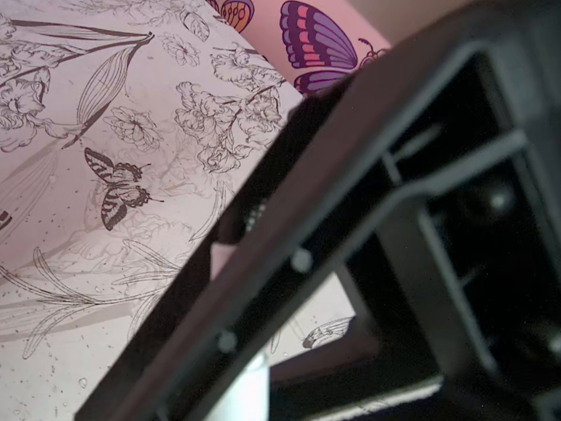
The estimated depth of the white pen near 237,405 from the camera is 6 centimetres.
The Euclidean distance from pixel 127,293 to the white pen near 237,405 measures 28 centimetres.
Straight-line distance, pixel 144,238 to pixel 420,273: 32 centimetres.
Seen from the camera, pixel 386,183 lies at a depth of 5 centimetres.
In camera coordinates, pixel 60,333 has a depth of 27 centimetres.
